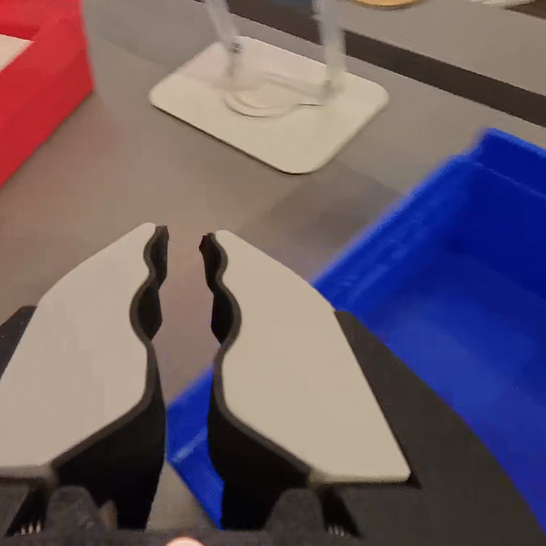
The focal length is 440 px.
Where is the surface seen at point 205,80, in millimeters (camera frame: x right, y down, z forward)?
(-85, -231, 514)

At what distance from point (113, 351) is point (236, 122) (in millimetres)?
434

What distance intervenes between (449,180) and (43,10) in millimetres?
453

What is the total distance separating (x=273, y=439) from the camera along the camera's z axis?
69 millimetres

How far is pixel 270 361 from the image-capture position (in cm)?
8.3

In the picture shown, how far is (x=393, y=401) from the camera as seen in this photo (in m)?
0.080

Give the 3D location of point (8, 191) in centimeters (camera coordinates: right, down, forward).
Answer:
(-27.8, -8.6, 41.0)

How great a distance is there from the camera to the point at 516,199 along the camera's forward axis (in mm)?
338

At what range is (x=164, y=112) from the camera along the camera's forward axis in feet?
1.591

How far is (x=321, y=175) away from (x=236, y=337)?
371 millimetres

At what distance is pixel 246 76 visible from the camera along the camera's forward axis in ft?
1.658

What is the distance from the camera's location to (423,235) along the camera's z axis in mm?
340

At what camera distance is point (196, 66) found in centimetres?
52.8

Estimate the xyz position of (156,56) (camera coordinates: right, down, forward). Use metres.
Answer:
(-0.155, -0.281, 0.545)

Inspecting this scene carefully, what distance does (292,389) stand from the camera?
0.078m
